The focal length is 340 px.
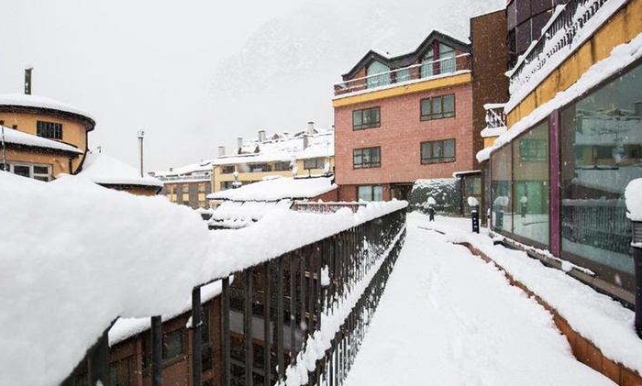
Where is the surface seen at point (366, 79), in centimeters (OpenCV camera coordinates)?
(364, -935, 2925)

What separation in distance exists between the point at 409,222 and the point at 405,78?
1343 centimetres

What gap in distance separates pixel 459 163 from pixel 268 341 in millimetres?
25251

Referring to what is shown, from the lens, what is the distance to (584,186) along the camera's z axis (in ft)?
18.1

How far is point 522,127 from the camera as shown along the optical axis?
7.99 m

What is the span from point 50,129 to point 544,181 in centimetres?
2547

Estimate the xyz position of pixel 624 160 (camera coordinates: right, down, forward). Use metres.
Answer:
(3.82, -0.40, 4.73)

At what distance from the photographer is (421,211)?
948 inches

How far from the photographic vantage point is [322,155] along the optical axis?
4258cm

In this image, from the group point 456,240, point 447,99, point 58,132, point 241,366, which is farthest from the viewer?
point 447,99

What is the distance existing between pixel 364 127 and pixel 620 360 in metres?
26.6

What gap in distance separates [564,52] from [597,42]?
1268 mm

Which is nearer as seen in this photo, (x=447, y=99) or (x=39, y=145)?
(x=39, y=145)

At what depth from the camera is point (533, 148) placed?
7516mm

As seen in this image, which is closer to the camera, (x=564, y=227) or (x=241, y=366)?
(x=564, y=227)

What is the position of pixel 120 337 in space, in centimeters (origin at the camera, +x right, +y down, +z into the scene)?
(-300, 217, 485)

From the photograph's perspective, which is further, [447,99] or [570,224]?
[447,99]

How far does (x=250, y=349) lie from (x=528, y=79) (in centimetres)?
1030

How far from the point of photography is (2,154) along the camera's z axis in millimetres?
15541

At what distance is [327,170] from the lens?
117ft

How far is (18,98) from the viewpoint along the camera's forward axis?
19.3 meters

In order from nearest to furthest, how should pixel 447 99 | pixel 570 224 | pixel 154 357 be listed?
1. pixel 154 357
2. pixel 570 224
3. pixel 447 99

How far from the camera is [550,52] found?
8.10m
